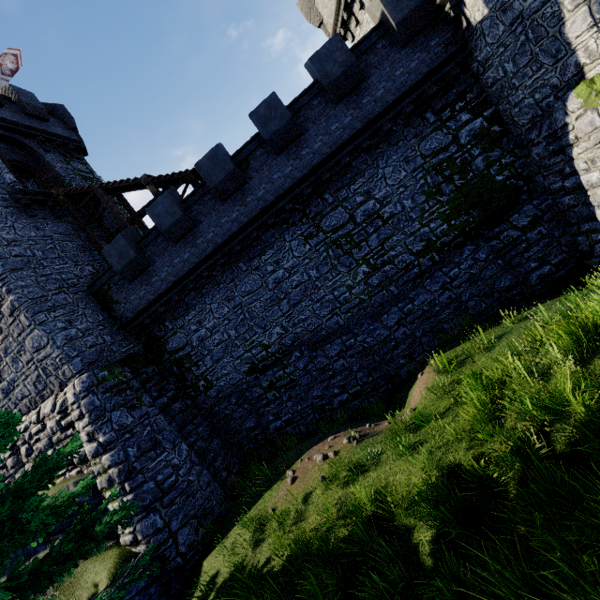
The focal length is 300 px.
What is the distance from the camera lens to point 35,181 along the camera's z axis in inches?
690

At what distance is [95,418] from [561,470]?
545 inches

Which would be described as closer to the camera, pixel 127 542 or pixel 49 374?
pixel 127 542

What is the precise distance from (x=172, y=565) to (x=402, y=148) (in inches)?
694

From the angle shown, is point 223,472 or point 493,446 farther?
point 223,472

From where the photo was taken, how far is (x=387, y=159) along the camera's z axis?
12.5 meters

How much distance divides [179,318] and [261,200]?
7.15 meters

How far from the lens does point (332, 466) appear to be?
8641 millimetres

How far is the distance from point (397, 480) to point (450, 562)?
2233mm

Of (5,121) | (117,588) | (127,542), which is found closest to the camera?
(117,588)

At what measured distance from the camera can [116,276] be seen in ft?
47.7

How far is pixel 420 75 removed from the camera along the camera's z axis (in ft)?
37.1

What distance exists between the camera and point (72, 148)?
64.7ft

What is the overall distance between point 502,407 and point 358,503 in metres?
3.66

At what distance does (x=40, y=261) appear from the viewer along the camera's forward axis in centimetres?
1374

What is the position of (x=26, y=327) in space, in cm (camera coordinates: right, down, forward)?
(-1137, 115, 1248)

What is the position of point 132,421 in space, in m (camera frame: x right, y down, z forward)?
(-6.56, 4.76, 11.77)

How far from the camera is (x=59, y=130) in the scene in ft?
63.6

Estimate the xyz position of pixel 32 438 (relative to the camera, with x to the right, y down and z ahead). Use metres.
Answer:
(-11.66, 6.02, 13.07)

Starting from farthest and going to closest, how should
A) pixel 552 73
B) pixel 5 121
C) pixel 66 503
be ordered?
pixel 5 121, pixel 552 73, pixel 66 503

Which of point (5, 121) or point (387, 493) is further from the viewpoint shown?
point (5, 121)

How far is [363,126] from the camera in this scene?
1188 cm

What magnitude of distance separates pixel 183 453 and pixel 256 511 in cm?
406
